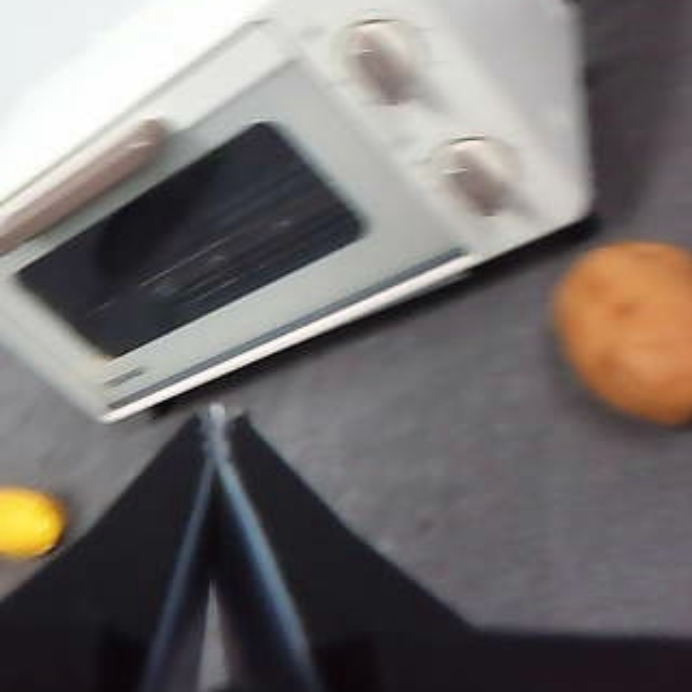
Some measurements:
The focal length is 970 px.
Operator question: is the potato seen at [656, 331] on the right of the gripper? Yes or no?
Yes.
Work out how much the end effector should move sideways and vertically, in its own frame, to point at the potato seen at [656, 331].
Right by 16.1 cm, down by 8.9 cm.
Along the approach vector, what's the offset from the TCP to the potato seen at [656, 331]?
About 21.3 cm.
